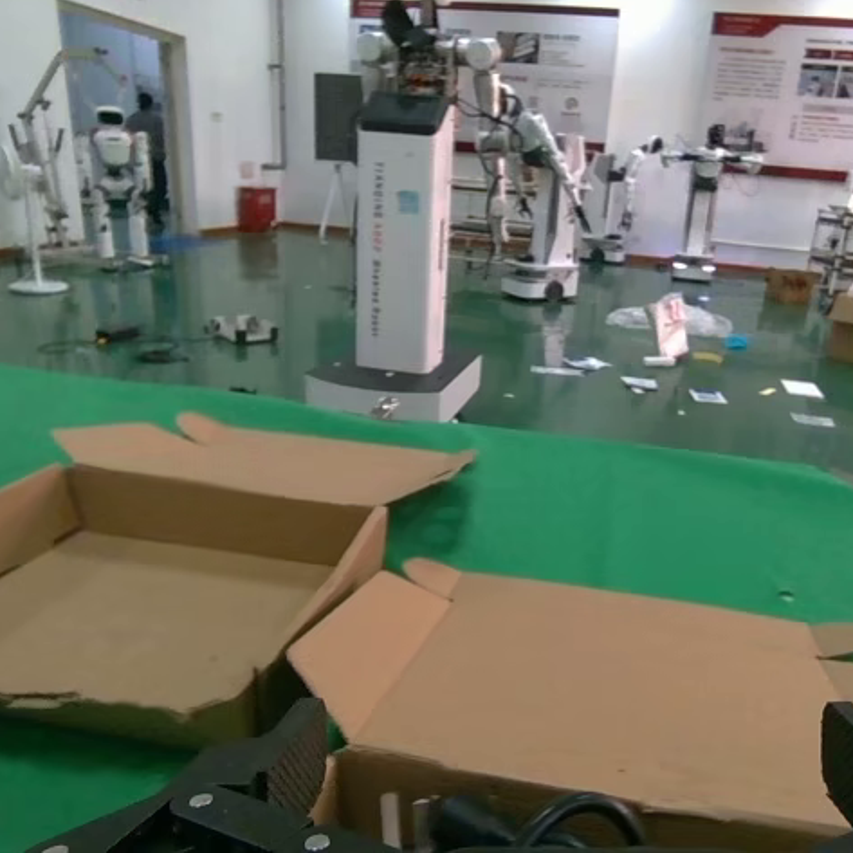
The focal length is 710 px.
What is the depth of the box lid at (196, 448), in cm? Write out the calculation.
True size ≈ 30.6 cm
Endpoints: (60, 430), (439, 482)
Size in the image = sqrt((439 - 60)^2 + (482 - 430)^2) = 383 px
Depth = focal length * true size / size in the image = 710 * 30.6 / 383 = 56.7 cm
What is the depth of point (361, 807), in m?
0.286
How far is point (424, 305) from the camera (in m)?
2.577
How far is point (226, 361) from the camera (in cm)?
366.9
